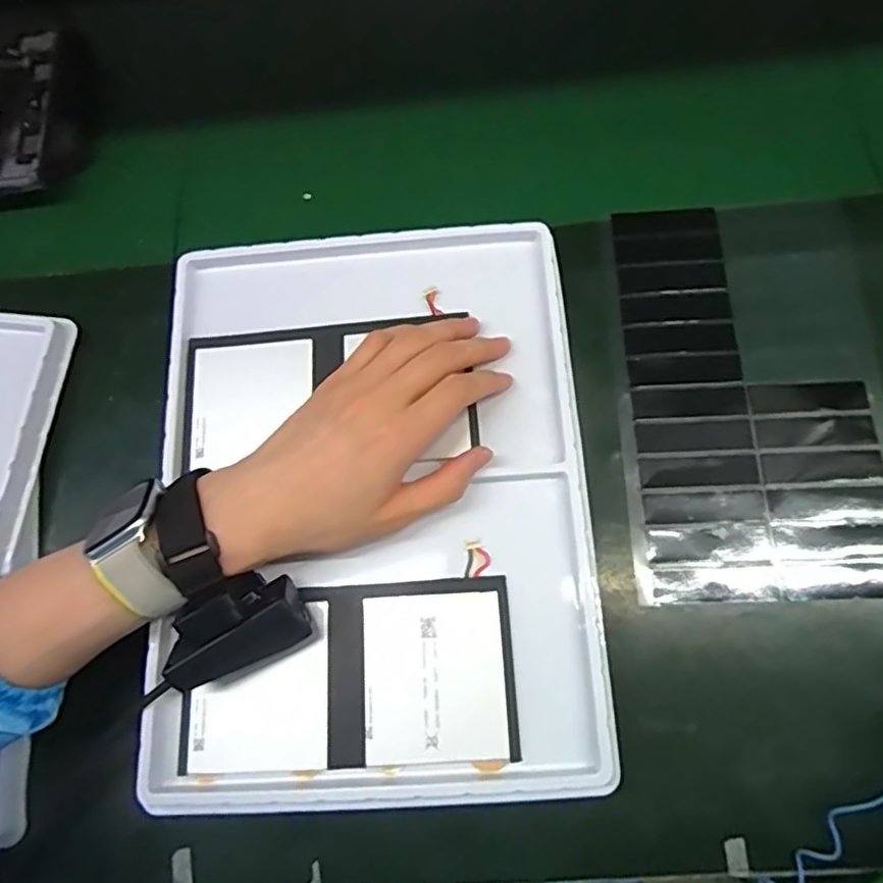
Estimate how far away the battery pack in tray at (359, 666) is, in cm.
33.9
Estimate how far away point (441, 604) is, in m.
0.351
